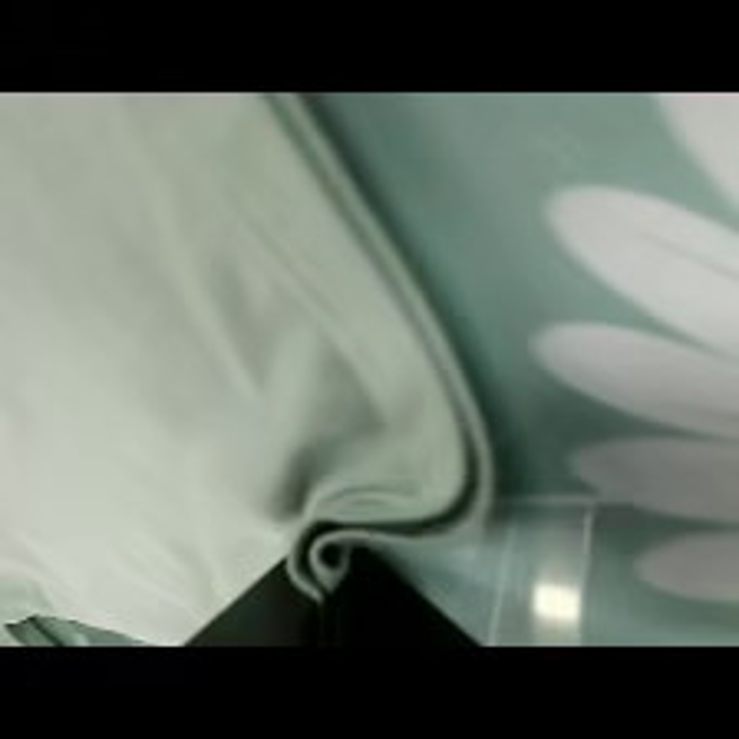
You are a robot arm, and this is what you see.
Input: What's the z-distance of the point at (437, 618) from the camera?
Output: Roughly 14 cm.
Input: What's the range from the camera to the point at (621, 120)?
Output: Roughly 9 cm.
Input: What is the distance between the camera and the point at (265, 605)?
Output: Roughly 15 cm.
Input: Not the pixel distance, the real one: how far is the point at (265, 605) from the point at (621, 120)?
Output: Roughly 10 cm.
